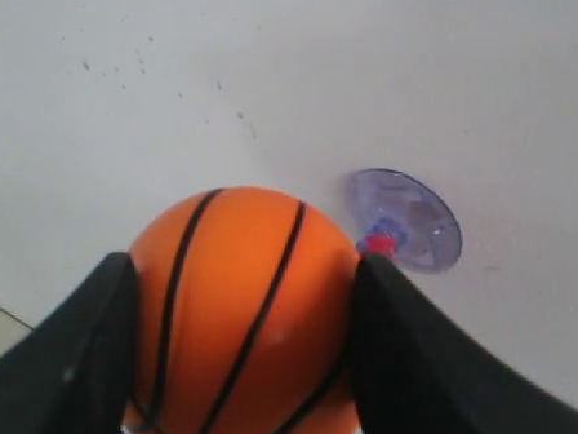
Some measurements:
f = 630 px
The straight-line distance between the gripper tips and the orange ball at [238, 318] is 13 mm.
